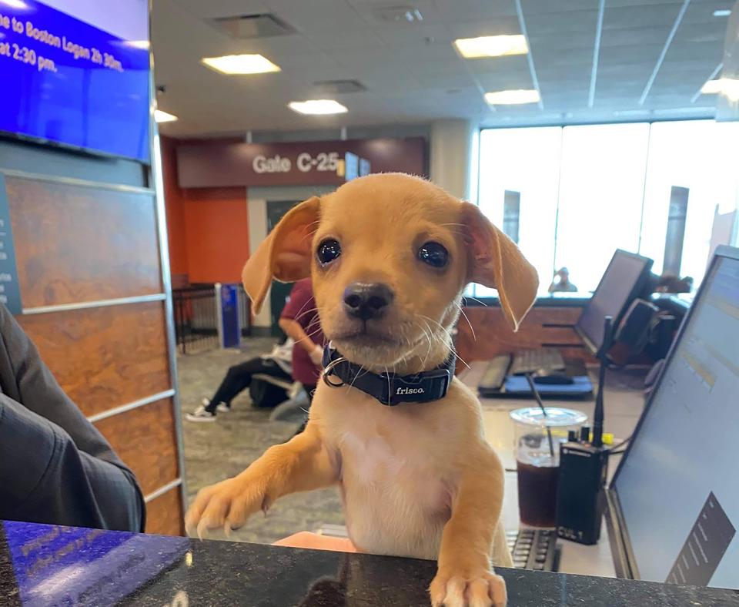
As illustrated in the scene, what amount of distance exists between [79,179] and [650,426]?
6.70ft

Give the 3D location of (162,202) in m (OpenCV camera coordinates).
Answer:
(-0.95, -0.46, 2.52)

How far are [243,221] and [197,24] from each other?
5255 millimetres

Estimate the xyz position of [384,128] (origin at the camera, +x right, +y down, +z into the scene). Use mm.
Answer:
(238, -2776, 8695)

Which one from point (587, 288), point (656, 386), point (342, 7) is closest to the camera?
point (656, 386)

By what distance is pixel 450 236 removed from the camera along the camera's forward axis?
2.29 feet

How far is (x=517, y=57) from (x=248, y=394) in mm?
4152

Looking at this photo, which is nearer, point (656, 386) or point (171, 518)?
point (656, 386)

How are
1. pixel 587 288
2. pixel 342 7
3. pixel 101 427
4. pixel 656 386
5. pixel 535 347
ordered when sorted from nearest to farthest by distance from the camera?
pixel 656 386 → pixel 101 427 → pixel 535 347 → pixel 342 7 → pixel 587 288

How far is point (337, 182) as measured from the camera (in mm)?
8219

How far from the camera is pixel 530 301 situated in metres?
0.68

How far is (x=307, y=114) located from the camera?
302 inches

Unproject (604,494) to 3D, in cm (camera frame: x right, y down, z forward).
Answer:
(46, 37, 108)

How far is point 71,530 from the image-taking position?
484 millimetres

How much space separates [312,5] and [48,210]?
9.26 ft

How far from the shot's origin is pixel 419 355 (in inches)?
27.2

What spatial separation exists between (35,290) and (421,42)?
13.1 feet

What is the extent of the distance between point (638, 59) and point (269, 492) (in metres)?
5.90

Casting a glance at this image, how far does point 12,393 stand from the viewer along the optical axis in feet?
3.19

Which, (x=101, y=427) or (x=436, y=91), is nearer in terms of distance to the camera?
(x=101, y=427)

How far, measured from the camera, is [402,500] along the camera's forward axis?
0.70m

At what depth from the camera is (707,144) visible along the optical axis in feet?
25.5

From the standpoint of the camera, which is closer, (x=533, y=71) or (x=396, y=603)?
(x=396, y=603)
